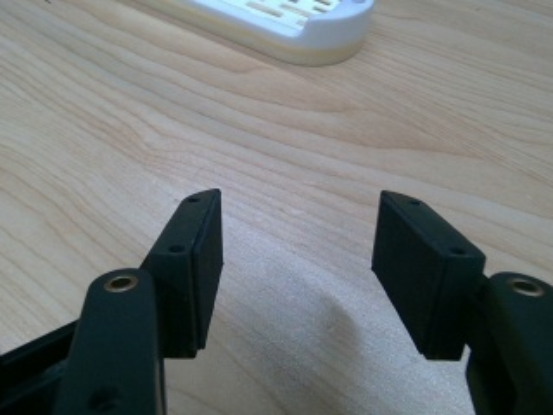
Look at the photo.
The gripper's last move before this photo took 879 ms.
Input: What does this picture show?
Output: A black two-fingered gripper is held open over a light wooden surface, with part of a white slotted object at the top.
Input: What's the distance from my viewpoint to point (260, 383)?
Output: 109 millimeters
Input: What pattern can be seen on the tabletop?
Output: It has a wood grain pattern of wavy, streaky lines.
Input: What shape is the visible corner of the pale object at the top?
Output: Rounded
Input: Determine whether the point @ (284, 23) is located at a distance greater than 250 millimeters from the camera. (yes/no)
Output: No
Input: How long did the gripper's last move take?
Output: 879 ms
